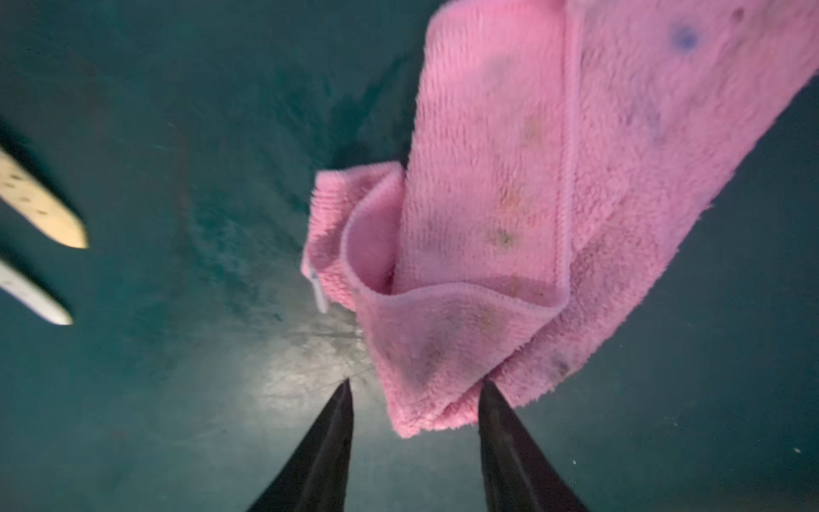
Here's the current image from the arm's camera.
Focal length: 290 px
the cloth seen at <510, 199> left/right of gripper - right
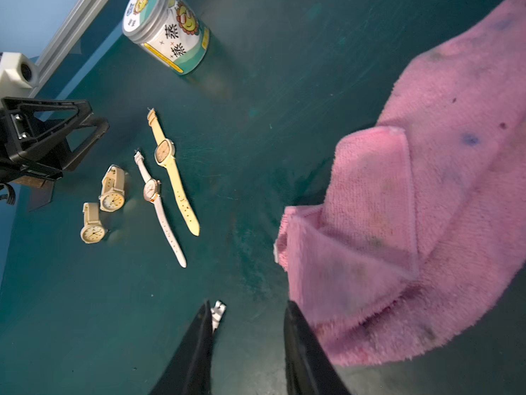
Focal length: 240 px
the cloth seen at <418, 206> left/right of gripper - right
